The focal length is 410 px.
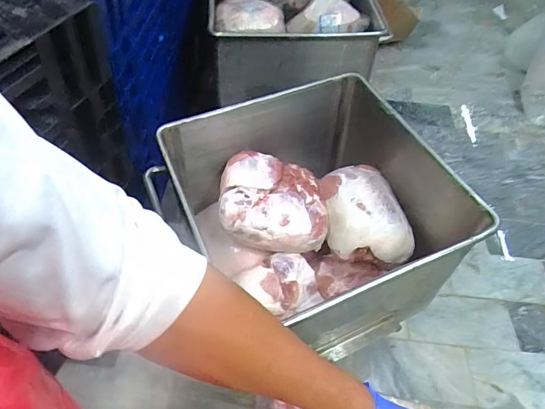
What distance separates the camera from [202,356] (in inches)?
13.12

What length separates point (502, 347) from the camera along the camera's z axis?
1.370 m

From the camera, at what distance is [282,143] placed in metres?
1.259

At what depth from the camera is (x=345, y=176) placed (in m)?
1.163

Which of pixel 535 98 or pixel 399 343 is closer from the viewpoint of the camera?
pixel 399 343

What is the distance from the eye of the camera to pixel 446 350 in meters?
1.382

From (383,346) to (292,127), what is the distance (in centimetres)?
79.2

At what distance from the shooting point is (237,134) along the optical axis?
3.828ft

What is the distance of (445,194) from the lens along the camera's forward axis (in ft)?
3.431

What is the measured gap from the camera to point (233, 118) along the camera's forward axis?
1127mm

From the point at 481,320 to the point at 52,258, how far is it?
5.011ft

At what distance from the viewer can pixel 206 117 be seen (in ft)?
3.589

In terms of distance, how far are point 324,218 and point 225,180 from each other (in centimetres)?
29.6

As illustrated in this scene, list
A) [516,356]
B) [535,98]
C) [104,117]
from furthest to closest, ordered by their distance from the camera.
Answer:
[535,98] > [516,356] > [104,117]

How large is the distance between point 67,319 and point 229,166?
937 mm

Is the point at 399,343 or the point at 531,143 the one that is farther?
the point at 531,143

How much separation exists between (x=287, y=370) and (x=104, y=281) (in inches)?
7.37

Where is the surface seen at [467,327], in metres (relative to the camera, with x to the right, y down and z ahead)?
(0.676, 0.427, 1.409)

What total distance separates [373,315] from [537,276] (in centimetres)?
83.8

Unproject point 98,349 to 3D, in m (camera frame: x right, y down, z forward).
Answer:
(-0.119, 0.099, 0.278)

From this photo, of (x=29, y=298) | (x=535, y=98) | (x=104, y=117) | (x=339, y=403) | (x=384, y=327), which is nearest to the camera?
(x=29, y=298)

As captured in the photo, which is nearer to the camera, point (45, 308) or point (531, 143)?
point (45, 308)

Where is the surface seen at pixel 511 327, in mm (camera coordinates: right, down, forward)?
(827, 426, 1406)
